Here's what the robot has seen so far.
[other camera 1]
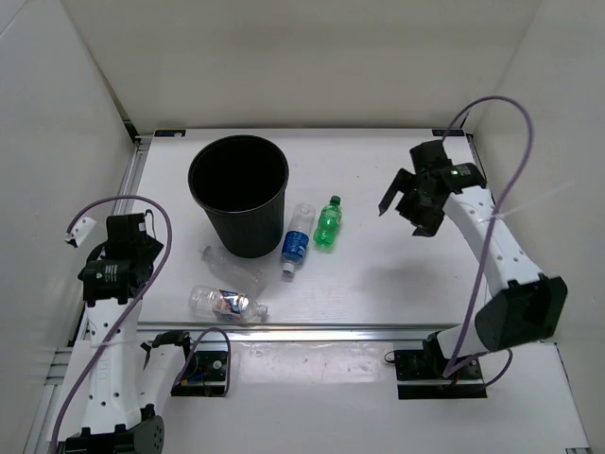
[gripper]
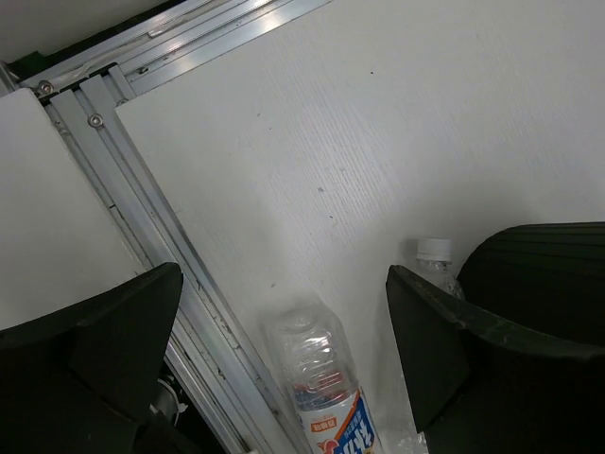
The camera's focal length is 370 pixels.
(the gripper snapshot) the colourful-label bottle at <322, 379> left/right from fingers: right 2.8 cm
